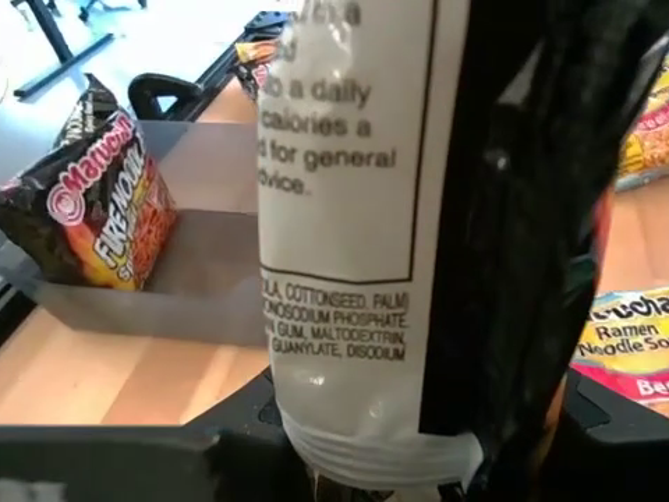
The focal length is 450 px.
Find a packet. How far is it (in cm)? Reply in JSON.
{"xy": [84, 209], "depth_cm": 26.0}
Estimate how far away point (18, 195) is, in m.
0.23
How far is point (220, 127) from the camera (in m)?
0.33
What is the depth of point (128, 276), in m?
0.29
